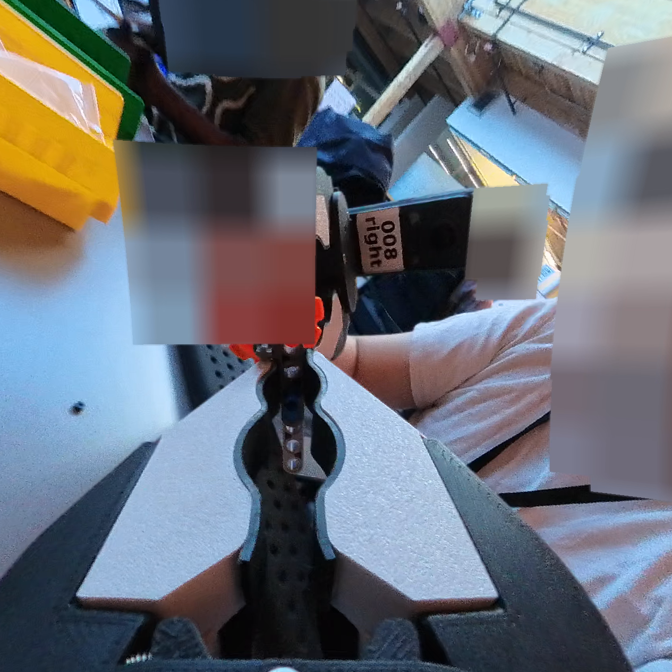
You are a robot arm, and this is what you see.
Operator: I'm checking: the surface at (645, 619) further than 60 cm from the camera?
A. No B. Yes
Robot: A
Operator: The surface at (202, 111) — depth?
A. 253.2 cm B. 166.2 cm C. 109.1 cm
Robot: C
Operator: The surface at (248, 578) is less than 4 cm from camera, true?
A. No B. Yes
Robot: A
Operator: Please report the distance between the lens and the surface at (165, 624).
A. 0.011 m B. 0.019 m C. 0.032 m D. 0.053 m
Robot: D
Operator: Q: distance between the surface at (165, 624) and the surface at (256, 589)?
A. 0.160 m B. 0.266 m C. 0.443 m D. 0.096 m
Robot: B
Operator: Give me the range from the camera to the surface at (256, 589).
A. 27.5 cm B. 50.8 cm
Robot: A
